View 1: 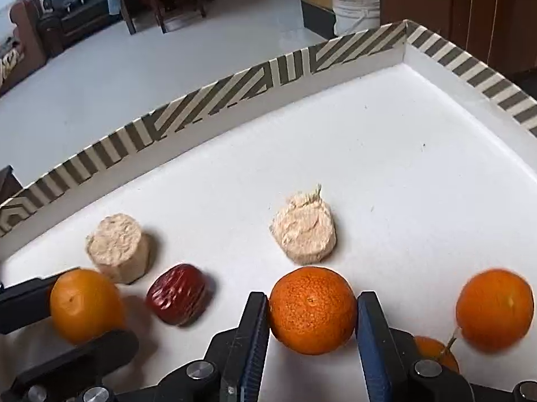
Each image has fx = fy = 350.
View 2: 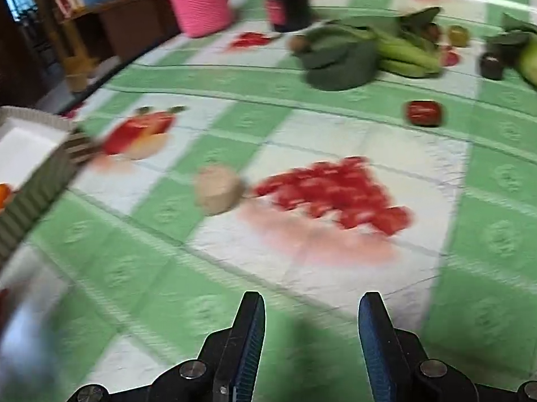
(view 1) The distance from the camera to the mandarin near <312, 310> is 10.7 cm.
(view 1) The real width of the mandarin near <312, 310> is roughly 2.9 cm.
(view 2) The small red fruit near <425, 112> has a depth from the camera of 22.2 cm.
